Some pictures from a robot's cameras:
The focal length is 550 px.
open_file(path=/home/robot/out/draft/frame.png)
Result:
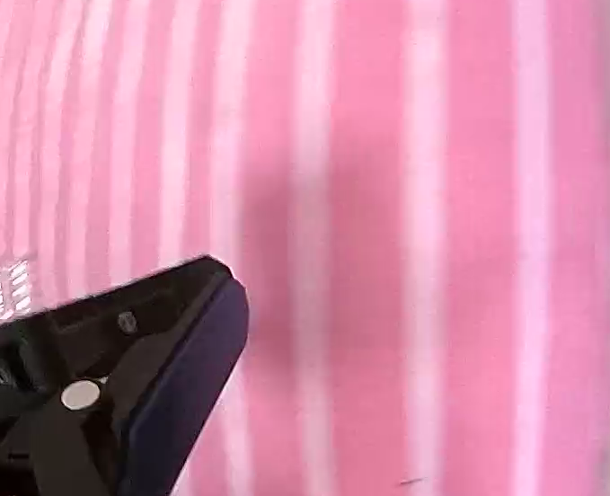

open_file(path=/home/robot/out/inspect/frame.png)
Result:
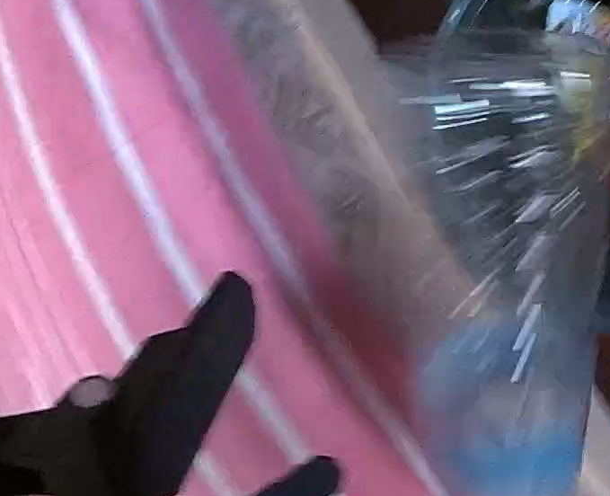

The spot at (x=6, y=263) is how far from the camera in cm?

That's 52.9 centimetres.

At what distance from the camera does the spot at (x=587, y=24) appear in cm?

I'd estimate 35.7 centimetres.

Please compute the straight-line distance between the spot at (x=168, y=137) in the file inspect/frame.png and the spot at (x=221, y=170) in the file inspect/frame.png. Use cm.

I get 4.3 centimetres.

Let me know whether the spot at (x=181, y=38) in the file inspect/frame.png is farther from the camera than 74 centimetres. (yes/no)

no

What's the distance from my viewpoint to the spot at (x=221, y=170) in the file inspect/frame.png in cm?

Roughly 36.0 centimetres.

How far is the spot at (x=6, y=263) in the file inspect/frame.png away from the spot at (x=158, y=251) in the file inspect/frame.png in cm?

Estimated: 28.1 centimetres.

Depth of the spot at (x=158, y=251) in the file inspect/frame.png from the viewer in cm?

Depth: 35.9 centimetres.

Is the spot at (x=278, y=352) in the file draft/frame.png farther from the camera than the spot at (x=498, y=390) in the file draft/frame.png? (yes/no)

yes

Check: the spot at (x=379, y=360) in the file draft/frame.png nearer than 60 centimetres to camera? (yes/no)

yes

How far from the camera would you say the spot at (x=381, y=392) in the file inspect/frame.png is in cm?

It's 36.1 centimetres away.

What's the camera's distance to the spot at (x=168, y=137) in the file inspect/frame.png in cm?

35.8 centimetres or so.

